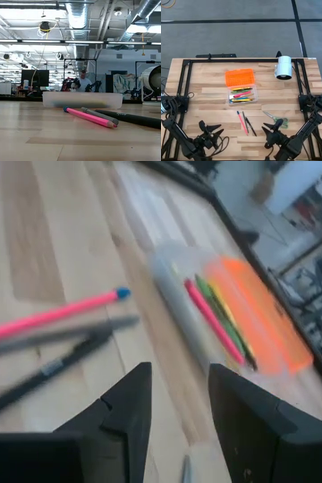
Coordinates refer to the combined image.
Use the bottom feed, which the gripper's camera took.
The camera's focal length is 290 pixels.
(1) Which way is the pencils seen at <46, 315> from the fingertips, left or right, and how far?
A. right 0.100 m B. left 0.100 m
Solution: B
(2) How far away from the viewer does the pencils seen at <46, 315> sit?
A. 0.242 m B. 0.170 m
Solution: A
